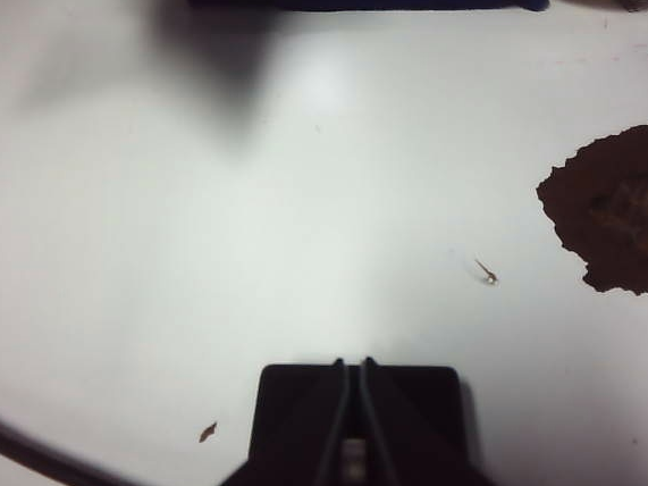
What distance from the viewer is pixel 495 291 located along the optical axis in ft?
0.56

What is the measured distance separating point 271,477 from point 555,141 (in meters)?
0.19

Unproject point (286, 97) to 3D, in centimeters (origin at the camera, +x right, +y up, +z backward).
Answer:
(-1.6, 6.4, -22.7)

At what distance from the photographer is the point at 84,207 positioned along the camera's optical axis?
0.624 feet

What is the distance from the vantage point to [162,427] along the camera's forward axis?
0.473 feet

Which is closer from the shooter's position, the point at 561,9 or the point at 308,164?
the point at 308,164

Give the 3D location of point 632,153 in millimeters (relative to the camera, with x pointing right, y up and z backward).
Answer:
(127, 37, -209)

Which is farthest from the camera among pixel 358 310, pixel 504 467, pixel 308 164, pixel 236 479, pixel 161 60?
pixel 161 60

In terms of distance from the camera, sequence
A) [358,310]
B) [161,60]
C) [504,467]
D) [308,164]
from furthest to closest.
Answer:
[161,60] > [308,164] > [358,310] > [504,467]

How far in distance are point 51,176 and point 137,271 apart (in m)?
0.06

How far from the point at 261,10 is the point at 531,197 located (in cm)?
16.9

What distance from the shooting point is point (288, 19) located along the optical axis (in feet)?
0.87

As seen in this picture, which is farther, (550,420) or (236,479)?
(550,420)

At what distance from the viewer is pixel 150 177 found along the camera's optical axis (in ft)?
0.65

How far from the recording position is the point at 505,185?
197 millimetres

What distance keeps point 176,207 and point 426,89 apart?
12.2 centimetres

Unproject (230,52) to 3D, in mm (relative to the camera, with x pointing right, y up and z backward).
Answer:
(-44, 90, -248)

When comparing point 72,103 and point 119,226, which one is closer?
point 119,226

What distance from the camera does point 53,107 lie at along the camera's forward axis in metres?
0.23

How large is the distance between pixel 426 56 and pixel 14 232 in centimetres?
18.8

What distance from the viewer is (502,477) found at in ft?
0.45

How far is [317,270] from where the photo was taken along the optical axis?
0.571ft

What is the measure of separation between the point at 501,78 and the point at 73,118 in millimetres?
189
